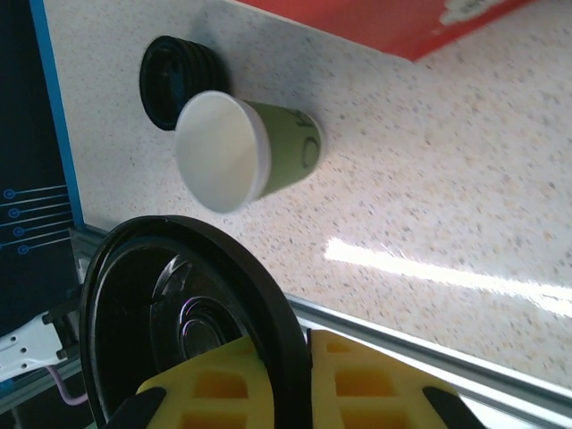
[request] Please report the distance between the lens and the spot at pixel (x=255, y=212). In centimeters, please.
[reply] 39.3 cm
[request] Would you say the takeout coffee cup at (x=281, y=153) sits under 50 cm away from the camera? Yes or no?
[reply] Yes
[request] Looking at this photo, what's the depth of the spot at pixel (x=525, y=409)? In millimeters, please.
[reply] 270 mm
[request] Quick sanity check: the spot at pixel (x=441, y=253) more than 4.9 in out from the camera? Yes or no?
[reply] Yes
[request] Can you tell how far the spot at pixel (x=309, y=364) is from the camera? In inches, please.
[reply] 2.9 in
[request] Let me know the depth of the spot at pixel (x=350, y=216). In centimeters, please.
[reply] 32.1 cm
